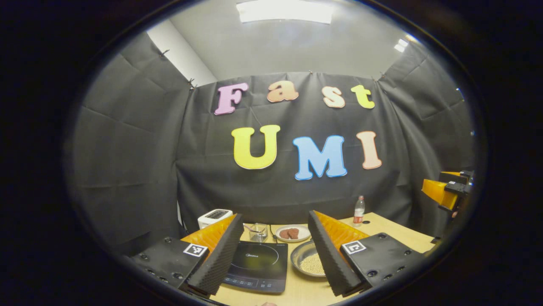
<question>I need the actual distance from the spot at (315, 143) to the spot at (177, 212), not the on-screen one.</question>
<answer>123.3 cm.</answer>
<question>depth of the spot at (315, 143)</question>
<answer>94.4 cm.</answer>
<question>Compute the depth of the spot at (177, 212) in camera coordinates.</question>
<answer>79.2 cm.</answer>
